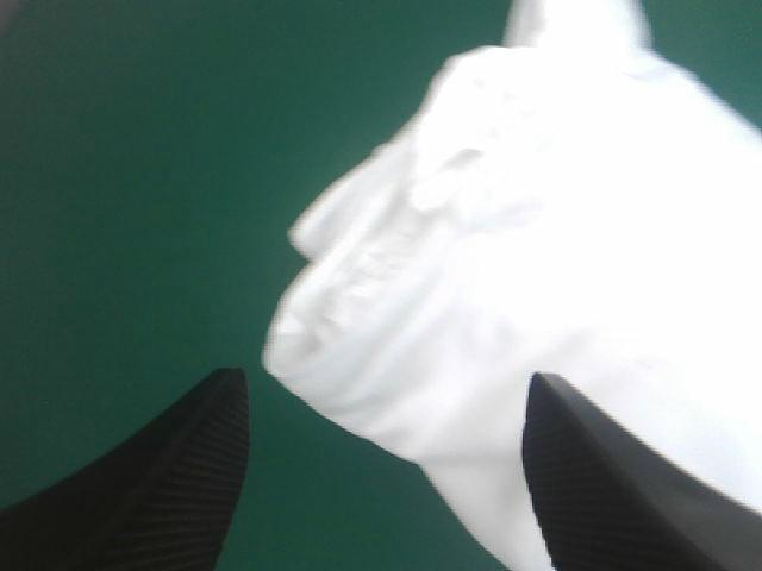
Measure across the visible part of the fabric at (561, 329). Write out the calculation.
True size ≈ 19.0 cm
Opposite edges: (426, 473), (753, 128)
Apparent size = √((753 − 426)² + (473 − 128)²) = 475 px
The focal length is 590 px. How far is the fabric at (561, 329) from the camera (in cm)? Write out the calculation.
Depth = focal length × true size / apparent size = 590 × 19.0 / 475 = 23.6 cm
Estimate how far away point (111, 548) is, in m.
0.064
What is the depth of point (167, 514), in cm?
8.1
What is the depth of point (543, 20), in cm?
26.4
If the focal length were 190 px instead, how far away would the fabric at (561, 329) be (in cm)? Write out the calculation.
Depth = focal length × true size / apparent size = 190 × 19.0 / 475 = 7.6 cm
